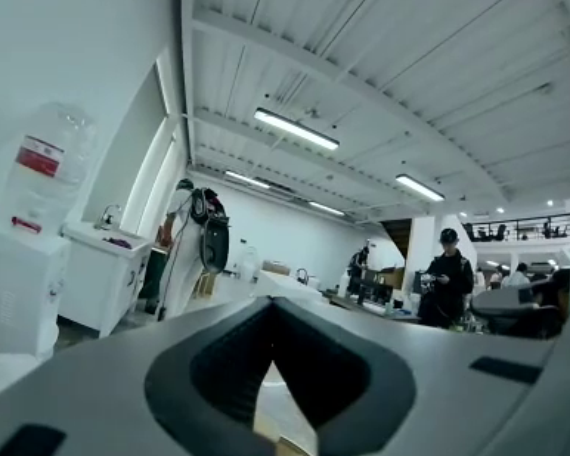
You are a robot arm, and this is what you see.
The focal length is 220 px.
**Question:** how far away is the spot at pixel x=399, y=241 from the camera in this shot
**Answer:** 558 cm.

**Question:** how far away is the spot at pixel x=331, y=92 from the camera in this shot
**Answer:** 238 cm.

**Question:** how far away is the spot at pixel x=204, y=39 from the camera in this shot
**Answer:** 184 cm.

